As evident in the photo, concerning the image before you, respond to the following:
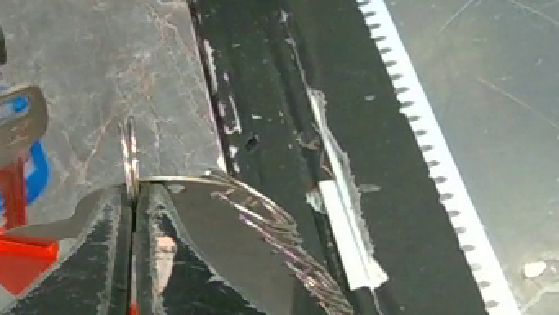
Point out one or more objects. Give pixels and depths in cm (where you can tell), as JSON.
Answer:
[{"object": "silver plate", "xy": [241, 237]}, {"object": "keyring", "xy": [12, 255]}, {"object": "keys", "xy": [5, 136], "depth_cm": 16.7}]

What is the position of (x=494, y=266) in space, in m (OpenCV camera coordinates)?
(0.112, 0.058, 0.413)

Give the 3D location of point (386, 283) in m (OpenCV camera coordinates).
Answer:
(0.056, 0.069, 0.414)

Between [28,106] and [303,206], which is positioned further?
[303,206]

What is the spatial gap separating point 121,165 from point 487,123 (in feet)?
0.758

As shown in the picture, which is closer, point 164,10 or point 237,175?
point 237,175

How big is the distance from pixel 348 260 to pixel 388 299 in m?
0.030

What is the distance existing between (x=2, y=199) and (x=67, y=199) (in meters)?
0.298

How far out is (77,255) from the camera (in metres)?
0.103

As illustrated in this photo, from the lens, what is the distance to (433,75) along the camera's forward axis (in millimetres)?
472

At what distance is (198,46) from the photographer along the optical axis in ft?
1.677

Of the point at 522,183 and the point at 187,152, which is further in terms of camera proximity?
the point at 187,152

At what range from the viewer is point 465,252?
419mm

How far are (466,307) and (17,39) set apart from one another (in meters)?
0.375

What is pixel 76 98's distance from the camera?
50.2cm

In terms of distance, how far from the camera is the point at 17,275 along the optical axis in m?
0.172

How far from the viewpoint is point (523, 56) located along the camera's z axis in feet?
1.543

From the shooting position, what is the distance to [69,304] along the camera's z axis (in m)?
0.085
